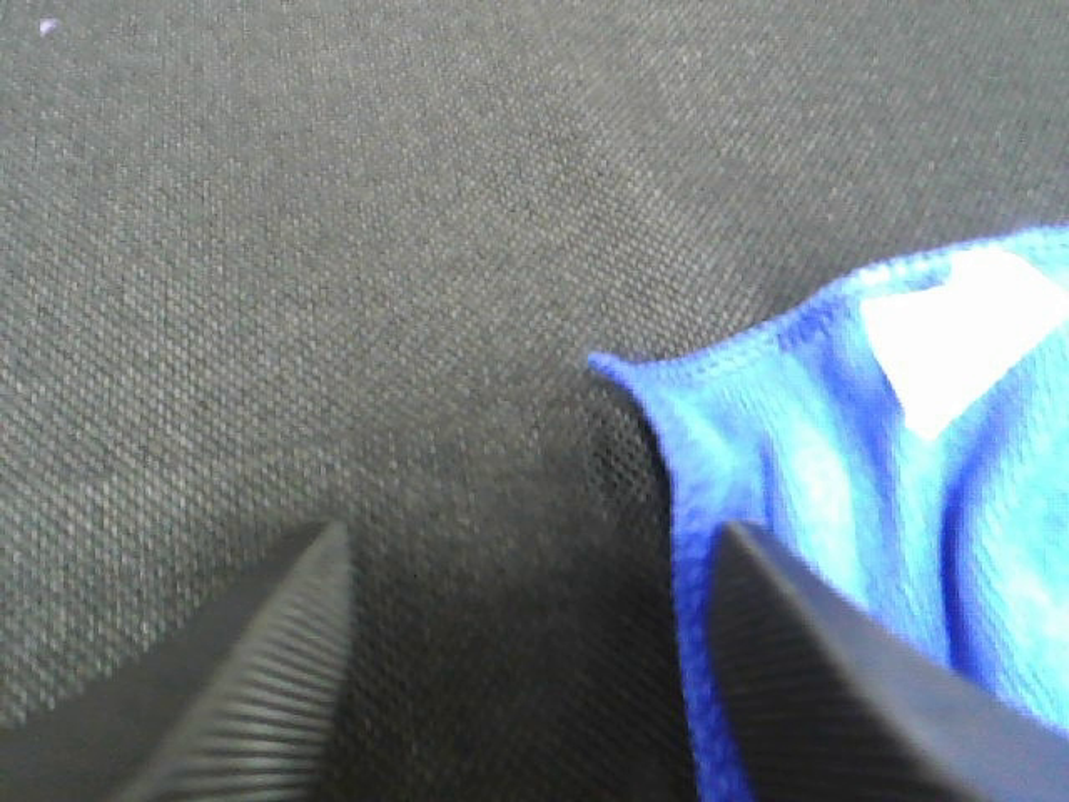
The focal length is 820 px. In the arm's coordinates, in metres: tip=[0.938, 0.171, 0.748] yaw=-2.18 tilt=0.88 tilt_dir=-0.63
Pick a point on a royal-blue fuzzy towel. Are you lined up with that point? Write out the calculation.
Royal-blue fuzzy towel: pixel (886, 425)
Going straight down, the gripper lands at: (526, 600)
Gap right in the picture ≈ 0.056 m
Gap up in the picture ≈ 0.024 m
Picture right, in the arm's axes = (cos(yaw), sin(yaw)) = (cos(-2.18), sin(-2.18)) = (-0.572, -0.820)
Picture up, in the arm's axes = (-sin(yaw), cos(yaw)) = (0.820, -0.572)
Move = gap right × picture right + gap up × picture up = 0.056 × (-0.572, -0.820) + 0.024 × (0.820, -0.572) = (-0.012, -0.060) m
New position = tip + move = (0.938, 0.171) + (-0.012, -0.060) = (0.926, 0.111) m
Distance to move = √((-0.012)² + (-0.060)²) = 0.061 m
Lined up (within 0.02 m)? 0.061 ≥ 0.02, so no
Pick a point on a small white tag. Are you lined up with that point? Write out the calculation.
Small white tag: pixel (944, 341)
Going straight down, the gripper lands at: (526, 600)
Gap right in the picture ≈ 0.069 m
Gap up in the picture ≈ 0.039 m
Picture right, in the arm's axes = (cos(yaw), sin(yaw)) = (cos(-2.18), sin(-2.18)) = (-0.572, -0.820)
Picture up, in the arm's axes = (-sin(yaw), cos(yaw)) = (0.820, -0.572)
Move = gap right × picture right + gap up × picture up = 0.069 × (-0.572, -0.820) + 0.039 × (0.820, -0.572) = (-0.007, -0.079) m
New position = tip + move = (0.938, 0.171) + (-0.007, -0.079) = (0.931, 0.092) m
Distance to move = √((-0.007)² + (-0.079)²) = 0.079 m
Lined up (within 0.02 m)? 0.079 ≥ 0.02, so no
